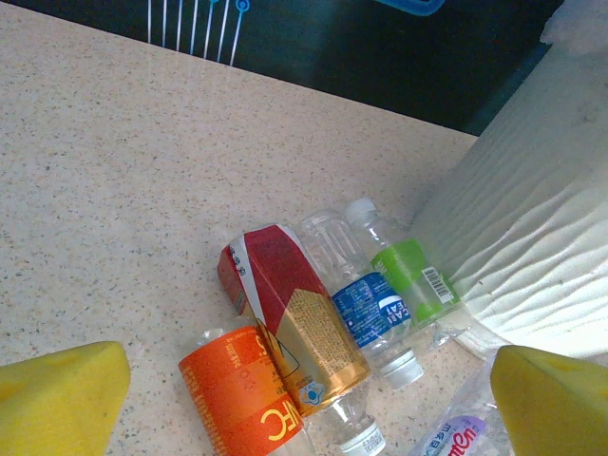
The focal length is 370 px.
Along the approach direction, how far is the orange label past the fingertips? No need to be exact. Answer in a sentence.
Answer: Along the gripper's pointing direction, the orange label lies ahead of the fingertips by 3 inches.
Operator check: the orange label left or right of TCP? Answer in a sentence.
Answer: With the gripper as reference, the orange label sits to the left.
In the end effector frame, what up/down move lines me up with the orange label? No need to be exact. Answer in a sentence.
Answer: In the end effector frame, the vertical misalignment between the approach axis and the orange label is 5 inches down.
